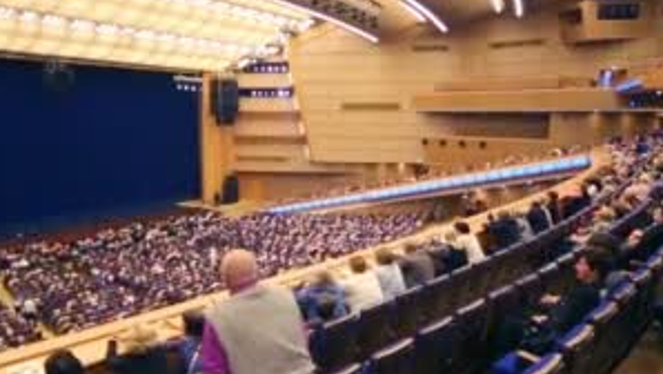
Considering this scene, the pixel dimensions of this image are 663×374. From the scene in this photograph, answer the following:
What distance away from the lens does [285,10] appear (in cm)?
2122

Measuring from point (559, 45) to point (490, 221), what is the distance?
19.0 metres

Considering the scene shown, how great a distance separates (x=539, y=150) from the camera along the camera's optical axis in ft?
71.7

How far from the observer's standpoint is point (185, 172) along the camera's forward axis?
28.3 m

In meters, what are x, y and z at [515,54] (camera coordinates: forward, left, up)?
(23.71, -8.10, 5.85)

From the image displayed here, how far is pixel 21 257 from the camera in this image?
62.4ft

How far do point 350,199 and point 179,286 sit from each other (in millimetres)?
10027

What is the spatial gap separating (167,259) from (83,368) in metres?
15.4

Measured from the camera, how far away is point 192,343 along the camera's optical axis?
3.06 meters

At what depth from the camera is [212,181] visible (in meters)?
29.4

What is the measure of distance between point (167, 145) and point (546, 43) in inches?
746

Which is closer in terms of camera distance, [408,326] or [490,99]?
[408,326]

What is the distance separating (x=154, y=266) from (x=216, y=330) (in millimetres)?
15917

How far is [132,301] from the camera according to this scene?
41.9ft

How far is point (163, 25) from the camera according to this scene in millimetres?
20863

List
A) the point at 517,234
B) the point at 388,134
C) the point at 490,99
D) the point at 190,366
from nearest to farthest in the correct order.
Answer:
the point at 190,366
the point at 517,234
the point at 490,99
the point at 388,134

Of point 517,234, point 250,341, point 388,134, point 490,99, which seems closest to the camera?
point 250,341

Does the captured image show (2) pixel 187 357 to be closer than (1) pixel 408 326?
Yes

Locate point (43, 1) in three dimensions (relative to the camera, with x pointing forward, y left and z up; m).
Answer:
(16.92, 9.55, 6.10)

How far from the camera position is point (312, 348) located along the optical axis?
2.97m

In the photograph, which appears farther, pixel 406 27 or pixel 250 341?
pixel 406 27

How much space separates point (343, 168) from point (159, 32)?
12.5 m

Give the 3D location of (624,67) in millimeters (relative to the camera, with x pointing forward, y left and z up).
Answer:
(20596, -11152, 4520)
